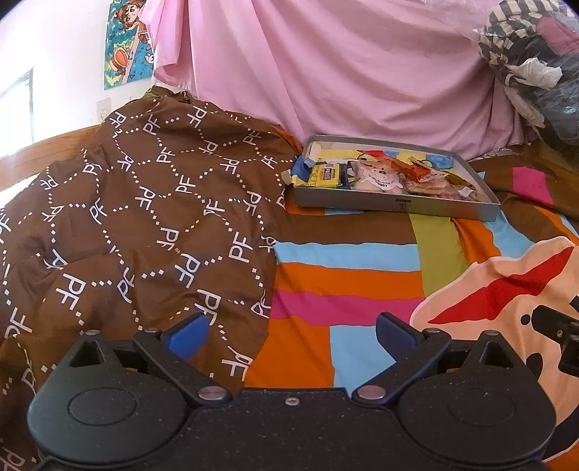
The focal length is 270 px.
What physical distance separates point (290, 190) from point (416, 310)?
0.274m

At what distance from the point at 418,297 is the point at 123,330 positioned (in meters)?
0.327

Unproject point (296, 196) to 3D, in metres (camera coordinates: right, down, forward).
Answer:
(0.007, -0.081, 0.406)

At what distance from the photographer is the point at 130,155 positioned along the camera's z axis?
0.337m

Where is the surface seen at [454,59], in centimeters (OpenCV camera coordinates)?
(40.4, -47.3, 45.9)

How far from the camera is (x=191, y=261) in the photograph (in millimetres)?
278

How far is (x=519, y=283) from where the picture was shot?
271 mm

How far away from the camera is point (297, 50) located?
1.590ft

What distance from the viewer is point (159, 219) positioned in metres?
0.315

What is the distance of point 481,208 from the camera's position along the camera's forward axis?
0.353 metres

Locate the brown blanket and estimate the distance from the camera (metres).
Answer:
[145, 217], 0.308 metres

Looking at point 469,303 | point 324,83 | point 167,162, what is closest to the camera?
point 469,303

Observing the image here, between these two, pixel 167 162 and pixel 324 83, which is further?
pixel 324 83

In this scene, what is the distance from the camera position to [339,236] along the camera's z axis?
37.5cm

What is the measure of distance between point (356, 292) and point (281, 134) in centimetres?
35.5

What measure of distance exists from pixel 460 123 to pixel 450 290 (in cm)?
46.4

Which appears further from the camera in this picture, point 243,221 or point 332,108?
point 332,108

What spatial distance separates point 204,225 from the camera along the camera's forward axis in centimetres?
31.2
